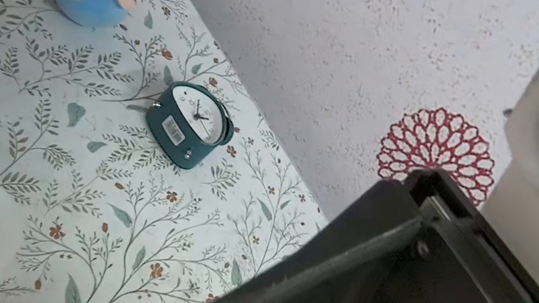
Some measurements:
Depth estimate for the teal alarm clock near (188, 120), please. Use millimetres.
513 mm
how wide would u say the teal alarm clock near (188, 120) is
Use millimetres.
87 mm
